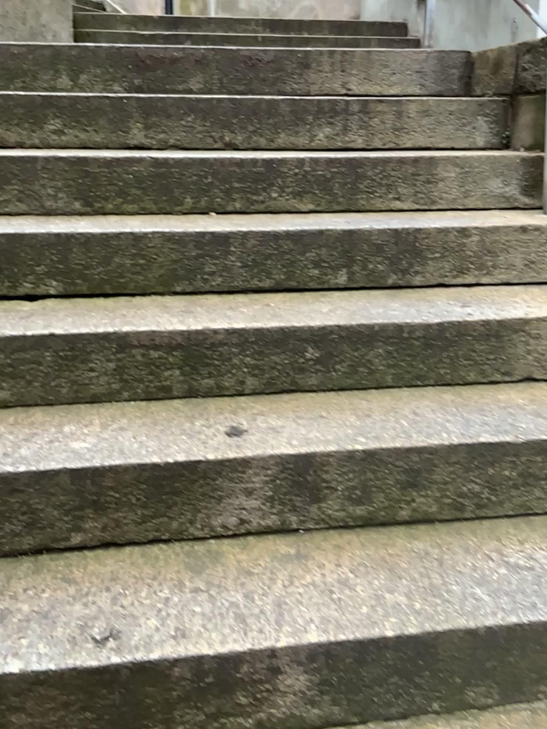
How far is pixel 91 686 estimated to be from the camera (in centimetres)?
115

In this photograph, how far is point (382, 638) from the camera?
1225 millimetres

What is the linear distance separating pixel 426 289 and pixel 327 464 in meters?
0.76

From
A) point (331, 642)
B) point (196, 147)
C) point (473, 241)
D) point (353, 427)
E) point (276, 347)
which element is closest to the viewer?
point (331, 642)

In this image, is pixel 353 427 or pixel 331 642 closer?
pixel 331 642

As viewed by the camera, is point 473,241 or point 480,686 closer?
point 480,686

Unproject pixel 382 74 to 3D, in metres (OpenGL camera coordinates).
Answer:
(0.40, 1.07, -2.84)

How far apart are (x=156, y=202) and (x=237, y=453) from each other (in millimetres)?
924

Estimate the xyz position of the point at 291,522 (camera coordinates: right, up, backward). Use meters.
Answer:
(0.03, -0.30, -1.49)

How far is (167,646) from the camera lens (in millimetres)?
1188

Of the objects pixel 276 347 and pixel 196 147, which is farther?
pixel 196 147

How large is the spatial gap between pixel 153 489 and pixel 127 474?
5cm

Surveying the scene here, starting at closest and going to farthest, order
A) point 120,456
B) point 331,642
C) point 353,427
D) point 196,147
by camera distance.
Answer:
point 331,642
point 120,456
point 353,427
point 196,147

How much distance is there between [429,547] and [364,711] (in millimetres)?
333

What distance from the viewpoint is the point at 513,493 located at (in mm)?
1564

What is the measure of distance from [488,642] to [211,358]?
79 centimetres

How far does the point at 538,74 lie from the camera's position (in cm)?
249

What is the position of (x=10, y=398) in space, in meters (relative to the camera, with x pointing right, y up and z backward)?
(-0.55, -0.07, -1.62)

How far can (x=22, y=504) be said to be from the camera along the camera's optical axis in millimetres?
1384

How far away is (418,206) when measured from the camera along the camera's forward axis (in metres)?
2.22

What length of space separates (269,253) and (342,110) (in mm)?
860

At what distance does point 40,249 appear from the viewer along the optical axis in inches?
74.2

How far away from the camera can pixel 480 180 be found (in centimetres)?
236
